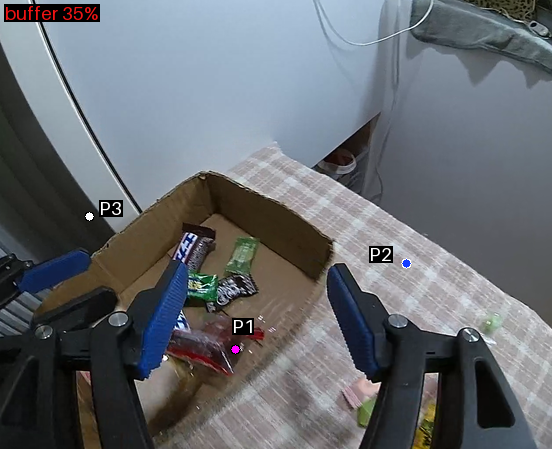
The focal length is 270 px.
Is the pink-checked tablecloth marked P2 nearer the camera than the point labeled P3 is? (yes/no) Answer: yes
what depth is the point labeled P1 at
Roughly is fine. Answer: about 176 mm
